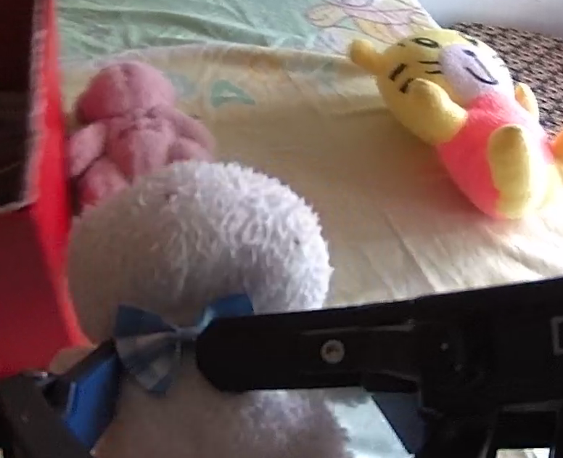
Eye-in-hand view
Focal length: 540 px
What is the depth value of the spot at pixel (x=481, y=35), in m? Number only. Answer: 0.840
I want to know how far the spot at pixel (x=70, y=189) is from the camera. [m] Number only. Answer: 0.300
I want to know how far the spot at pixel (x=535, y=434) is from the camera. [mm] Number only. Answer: 87
